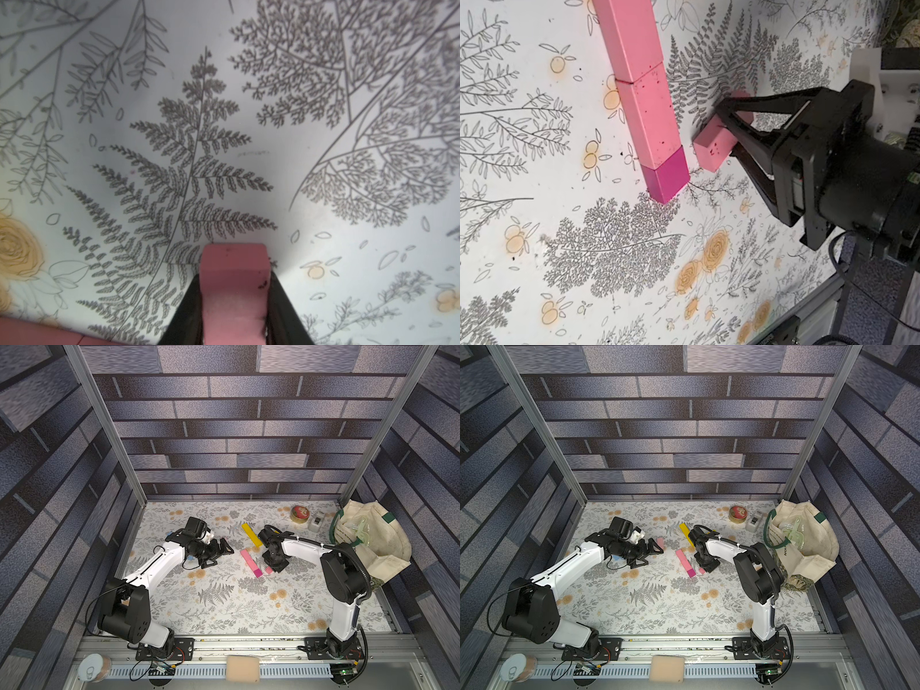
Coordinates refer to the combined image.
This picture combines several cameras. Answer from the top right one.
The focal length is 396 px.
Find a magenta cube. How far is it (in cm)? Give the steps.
Position in the image: (667, 181)
Edge pixels: (647, 188), (687, 168)
Size in the image = √((687 − 647)² + (188 − 168)²) = 45 px
Physical size ≈ 3.2 cm
Depth = focal length × physical size ÷ size in the image = 396 × 3.2 ÷ 45 = 28.2 cm
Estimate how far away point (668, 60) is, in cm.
26.3
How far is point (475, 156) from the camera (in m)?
0.19
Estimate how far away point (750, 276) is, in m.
0.44
